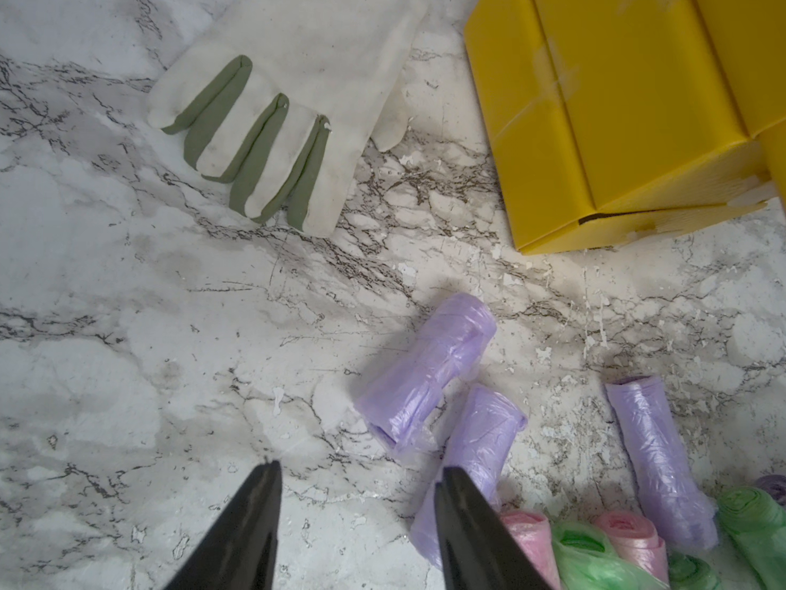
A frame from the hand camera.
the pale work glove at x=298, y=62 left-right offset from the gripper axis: Left 43 mm.
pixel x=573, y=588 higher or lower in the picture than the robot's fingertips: Lower.
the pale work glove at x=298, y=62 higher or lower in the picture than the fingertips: Higher.
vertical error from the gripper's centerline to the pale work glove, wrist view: Up 102 mm.
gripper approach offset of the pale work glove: 249 mm.
